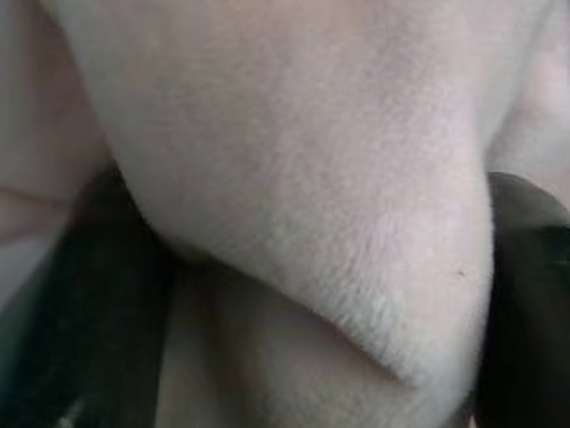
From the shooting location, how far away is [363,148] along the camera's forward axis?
57mm

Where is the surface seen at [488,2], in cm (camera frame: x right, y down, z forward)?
(2.0, -2.1, 6.2)

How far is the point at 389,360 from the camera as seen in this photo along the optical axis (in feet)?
0.21

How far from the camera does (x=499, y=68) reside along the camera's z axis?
65 millimetres

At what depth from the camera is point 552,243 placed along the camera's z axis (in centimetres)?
6.8

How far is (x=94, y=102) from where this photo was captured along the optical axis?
6.5 centimetres

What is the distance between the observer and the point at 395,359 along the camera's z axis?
63mm

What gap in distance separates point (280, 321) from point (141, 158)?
0.02 m

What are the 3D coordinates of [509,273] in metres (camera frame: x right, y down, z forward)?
(0.022, 0.006, 0.067)

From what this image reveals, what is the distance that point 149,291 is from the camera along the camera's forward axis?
6.6 cm

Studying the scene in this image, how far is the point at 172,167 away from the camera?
6.1 centimetres

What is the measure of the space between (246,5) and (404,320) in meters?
0.03

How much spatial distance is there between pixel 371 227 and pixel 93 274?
2.7 centimetres

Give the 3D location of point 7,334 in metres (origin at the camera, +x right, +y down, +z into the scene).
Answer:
(-0.026, 0.011, 0.061)

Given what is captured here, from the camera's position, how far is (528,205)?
0.08 meters

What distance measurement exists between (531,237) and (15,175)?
77 millimetres

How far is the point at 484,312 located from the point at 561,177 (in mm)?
44
